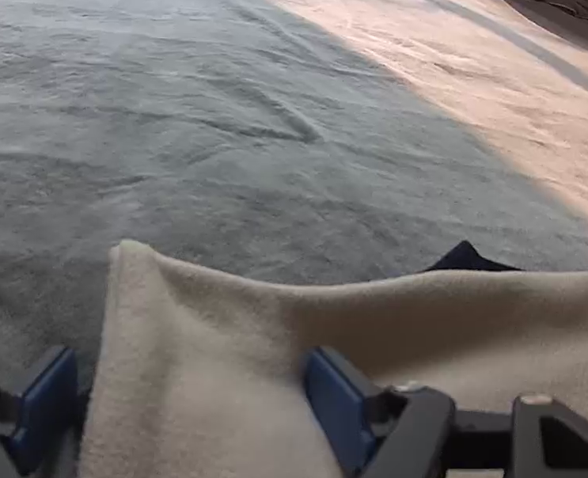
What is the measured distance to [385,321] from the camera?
6.38 inches

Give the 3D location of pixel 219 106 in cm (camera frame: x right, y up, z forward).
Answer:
(-3.7, 6.8, 29.8)

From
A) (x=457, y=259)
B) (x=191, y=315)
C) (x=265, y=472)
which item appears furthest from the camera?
(x=457, y=259)

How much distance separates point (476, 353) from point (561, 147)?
0.886 ft

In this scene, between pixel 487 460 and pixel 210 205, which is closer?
pixel 487 460

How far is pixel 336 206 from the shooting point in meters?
0.242

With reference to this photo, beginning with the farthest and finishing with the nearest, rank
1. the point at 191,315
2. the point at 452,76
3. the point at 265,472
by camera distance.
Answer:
the point at 452,76, the point at 191,315, the point at 265,472

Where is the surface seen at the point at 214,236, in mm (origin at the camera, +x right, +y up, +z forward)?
(-28, 1, 207)

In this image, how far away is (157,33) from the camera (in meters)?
0.376

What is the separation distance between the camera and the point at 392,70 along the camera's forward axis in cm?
41.3

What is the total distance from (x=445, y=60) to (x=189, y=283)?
0.386 metres

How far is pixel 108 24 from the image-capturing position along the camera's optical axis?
38.0 centimetres

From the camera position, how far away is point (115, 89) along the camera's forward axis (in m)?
0.289

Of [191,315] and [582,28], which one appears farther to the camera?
[582,28]

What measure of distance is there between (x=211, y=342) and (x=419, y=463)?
0.074 meters

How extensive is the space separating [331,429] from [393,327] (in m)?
0.042

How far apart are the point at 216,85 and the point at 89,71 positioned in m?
0.072

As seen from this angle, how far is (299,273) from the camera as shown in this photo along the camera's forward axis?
20.3cm

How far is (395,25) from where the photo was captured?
0.530 metres

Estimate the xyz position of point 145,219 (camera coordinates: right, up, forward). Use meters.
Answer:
(-0.053, 0.007, 0.206)

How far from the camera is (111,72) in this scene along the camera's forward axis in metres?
0.307

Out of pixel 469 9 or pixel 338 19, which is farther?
pixel 469 9

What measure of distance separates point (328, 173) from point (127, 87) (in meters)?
0.118
